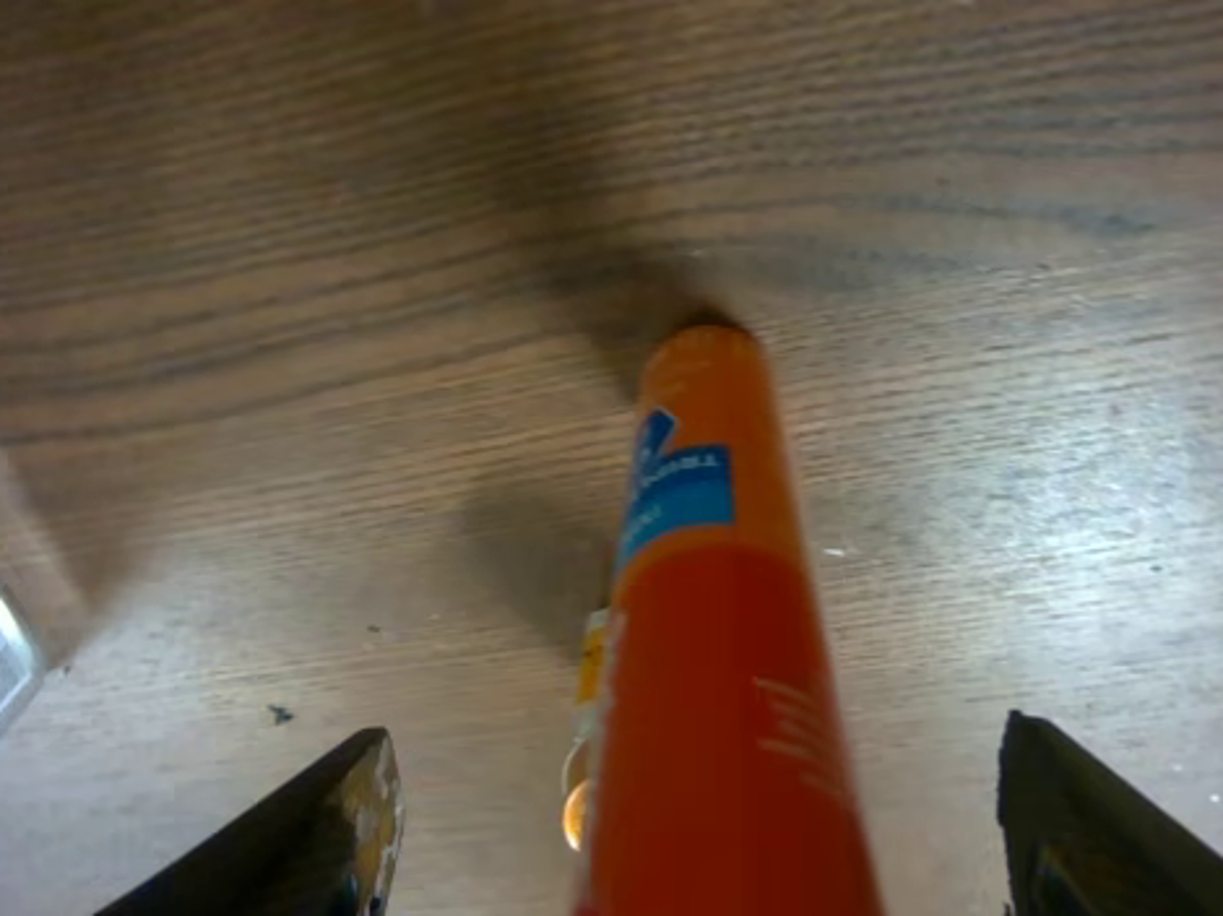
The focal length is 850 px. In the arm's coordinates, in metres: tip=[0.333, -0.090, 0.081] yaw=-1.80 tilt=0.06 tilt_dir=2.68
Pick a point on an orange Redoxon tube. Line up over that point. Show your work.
Orange Redoxon tube: pixel (706, 602)
Going straight down, the gripper lands at: (675, 428)
Offset right in the image ~ 0.005 m
Offset up in the image ~ 0.020 m, ignoring height (the point only appears below the landing spot because of the viewpoint)
Image right, in the arm's axes = (cos(yaw), sin(yaw)) = (cos(-1.80), sin(-1.80)) = (-0.227, -0.974)
Image up, in the arm's axes = (-sin(yaw), cos(yaw)) = (0.974, -0.227)
Move = offset right * image right + offset up * image up = 0.005 * (-0.227, -0.974) + 0.020 * (0.974, -0.227) = (0.018, -0.009) m
Target = tip + move = (0.333, -0.090) + (0.018, -0.009) = (0.351, -0.099) m
Distance to move = sqrt(0.018**2 + (-0.009)**2) = 0.02012 m
Lined up to begin with (within 0.02 m)? 0.02012 >= 0.02, so no
